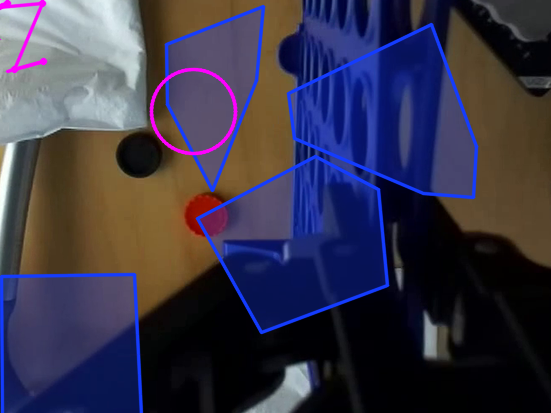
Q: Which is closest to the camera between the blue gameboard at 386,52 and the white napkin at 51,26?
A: The blue gameboard is nearer.
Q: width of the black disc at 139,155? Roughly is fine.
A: It measures about 33 millimeters.
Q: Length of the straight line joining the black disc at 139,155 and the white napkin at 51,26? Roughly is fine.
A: They're about 101 millimeters apart.
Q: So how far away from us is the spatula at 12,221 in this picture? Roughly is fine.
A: 413 millimeters, roughly.
